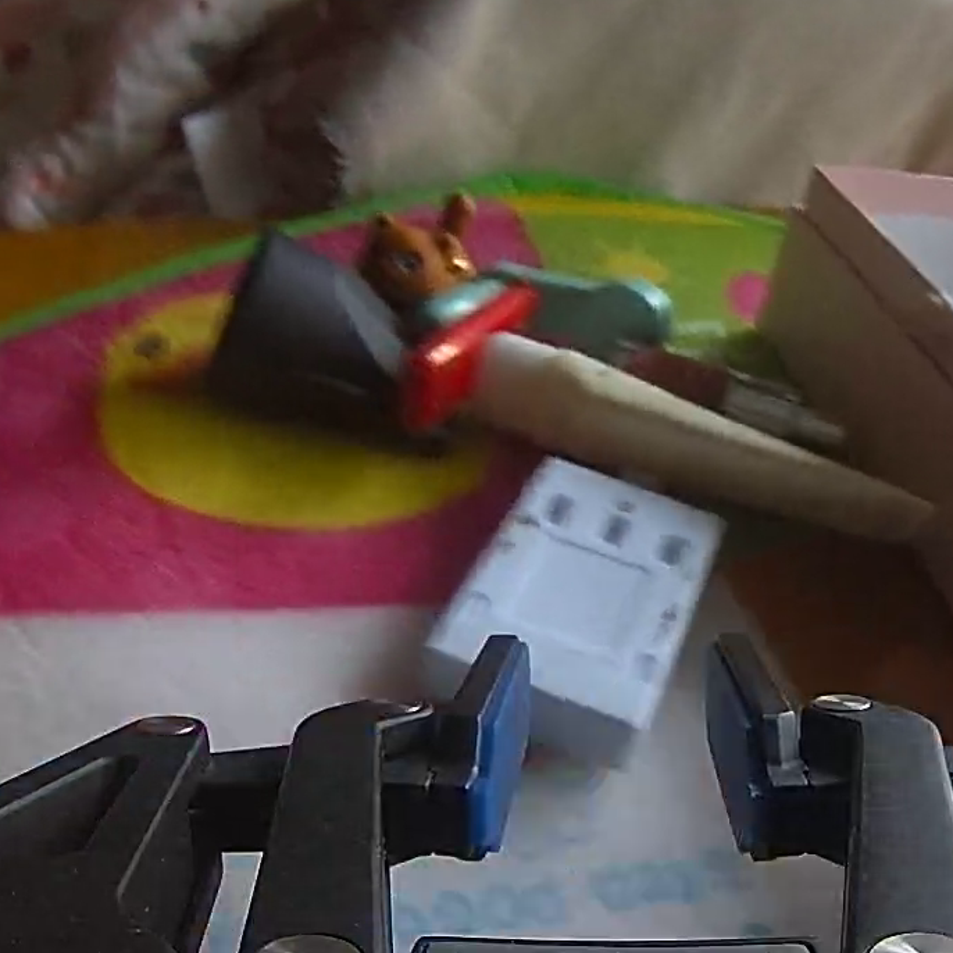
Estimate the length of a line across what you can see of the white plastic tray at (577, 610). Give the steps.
Physical size ≈ 4.9 cm
Edges: (475, 565), (680, 654)
Size in pixels = √((680 − 475)² + (654 − 565)²) = 223 px
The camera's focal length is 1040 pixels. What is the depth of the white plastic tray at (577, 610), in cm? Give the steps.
Distance from the camera = focal length × physical size ÷ size in pixels = 1040 × 4.9 ÷ 223 = 22.9 cm
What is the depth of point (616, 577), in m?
0.23
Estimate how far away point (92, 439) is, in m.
0.26
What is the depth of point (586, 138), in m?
0.46
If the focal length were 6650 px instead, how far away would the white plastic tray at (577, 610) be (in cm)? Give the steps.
Distance from the camera = focal length × physical size ÷ size in pixels = 6650 × 4.9 ÷ 223 = 146.1 cm
